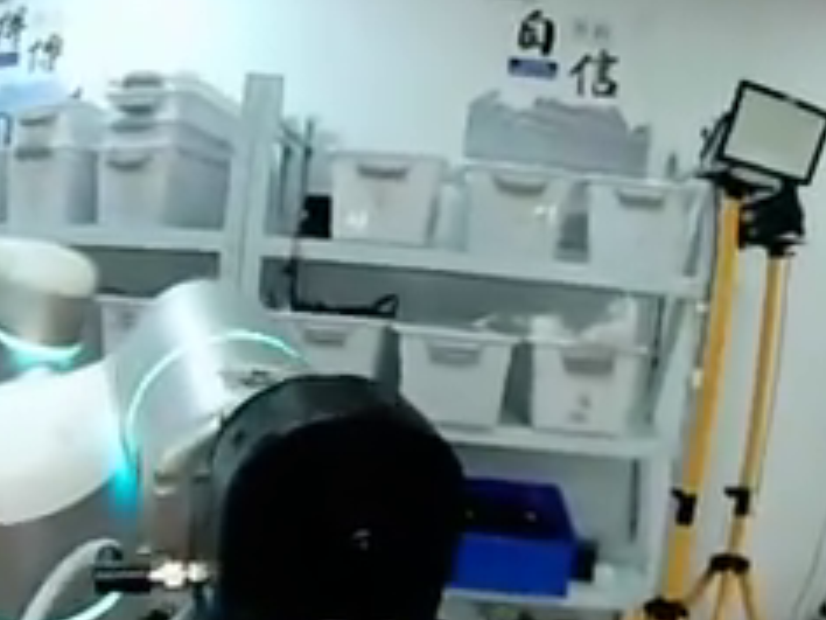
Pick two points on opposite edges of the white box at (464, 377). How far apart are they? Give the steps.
Actual size ≈ 24.9 cm
Edge pixels: (400, 371), (504, 381)
Apparent size = √((504 − 400)² + (381 − 371)²) = 104 px
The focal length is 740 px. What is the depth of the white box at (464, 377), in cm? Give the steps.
Distance = focal length × actual size ÷ apparent size = 740 × 24.9 ÷ 104 = 177.2 cm
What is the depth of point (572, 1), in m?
2.234
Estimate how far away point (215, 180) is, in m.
2.001
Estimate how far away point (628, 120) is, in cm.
227.6
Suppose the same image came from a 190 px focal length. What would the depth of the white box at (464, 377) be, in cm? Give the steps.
Distance = focal length × actual size ÷ apparent size = 190 × 24.9 ÷ 104 = 45.5 cm
